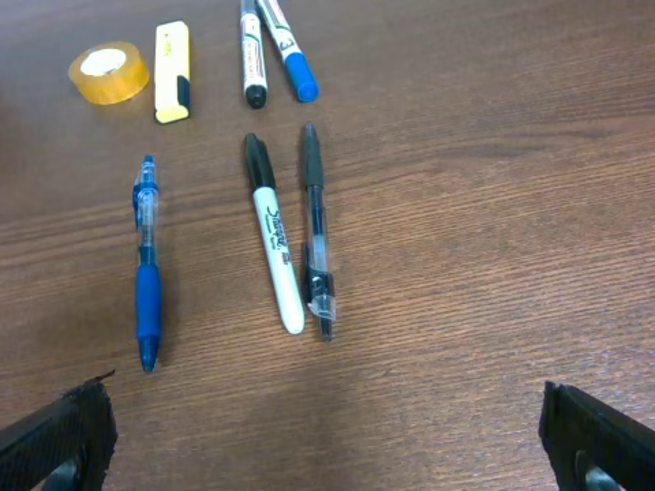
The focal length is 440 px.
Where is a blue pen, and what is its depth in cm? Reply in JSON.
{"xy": [146, 191], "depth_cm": 26.4}
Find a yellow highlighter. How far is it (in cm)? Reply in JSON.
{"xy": [173, 33], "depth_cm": 34.9}
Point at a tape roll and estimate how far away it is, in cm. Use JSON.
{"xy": [109, 75], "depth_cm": 32.3}
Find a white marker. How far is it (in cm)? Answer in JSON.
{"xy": [261, 175], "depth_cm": 25.6}
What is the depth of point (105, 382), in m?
0.210
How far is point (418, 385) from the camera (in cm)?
18.8
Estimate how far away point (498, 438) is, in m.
0.172
